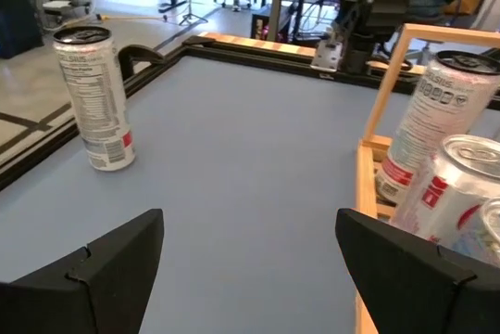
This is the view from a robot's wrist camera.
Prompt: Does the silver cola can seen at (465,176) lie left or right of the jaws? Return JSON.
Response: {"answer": "right"}

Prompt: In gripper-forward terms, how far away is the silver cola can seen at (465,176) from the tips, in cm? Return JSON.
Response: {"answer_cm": 9.5}

